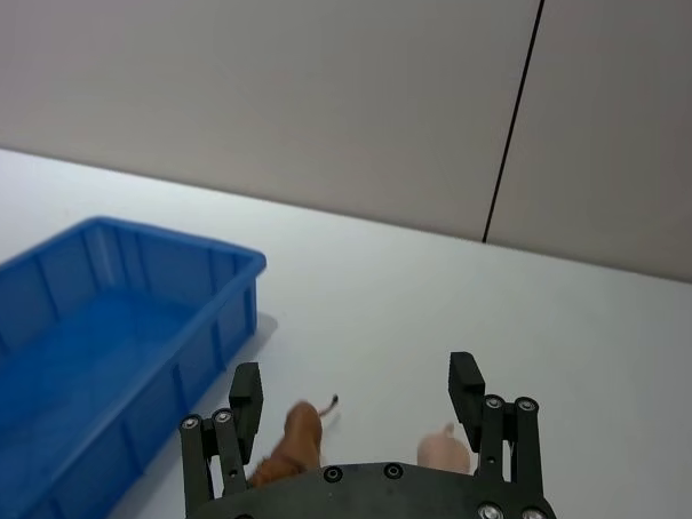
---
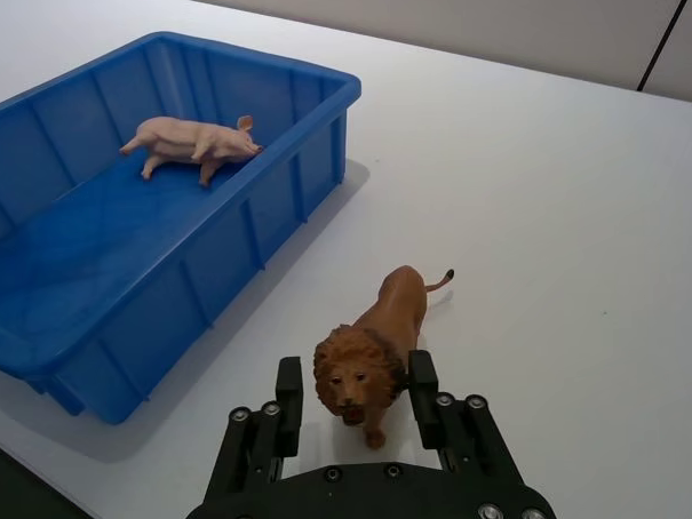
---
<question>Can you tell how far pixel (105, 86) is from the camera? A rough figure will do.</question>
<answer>about 31 centimetres</answer>
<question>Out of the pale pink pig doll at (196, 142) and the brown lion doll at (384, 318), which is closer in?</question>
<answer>the brown lion doll</answer>
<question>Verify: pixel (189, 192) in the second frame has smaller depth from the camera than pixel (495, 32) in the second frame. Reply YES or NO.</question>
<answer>YES</answer>
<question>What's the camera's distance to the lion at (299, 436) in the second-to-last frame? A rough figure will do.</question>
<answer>about 25 centimetres</answer>
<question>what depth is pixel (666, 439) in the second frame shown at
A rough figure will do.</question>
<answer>about 20 centimetres</answer>
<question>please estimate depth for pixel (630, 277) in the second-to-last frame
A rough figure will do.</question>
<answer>about 51 centimetres</answer>
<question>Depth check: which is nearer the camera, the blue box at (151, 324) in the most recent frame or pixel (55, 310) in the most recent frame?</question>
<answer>the blue box at (151, 324) in the most recent frame</answer>
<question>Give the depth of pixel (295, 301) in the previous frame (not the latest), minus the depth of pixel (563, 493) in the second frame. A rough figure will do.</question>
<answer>25 centimetres</answer>
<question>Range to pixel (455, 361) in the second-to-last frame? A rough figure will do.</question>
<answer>about 16 centimetres</answer>
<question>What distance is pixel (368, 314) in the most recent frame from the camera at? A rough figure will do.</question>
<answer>about 19 centimetres</answer>
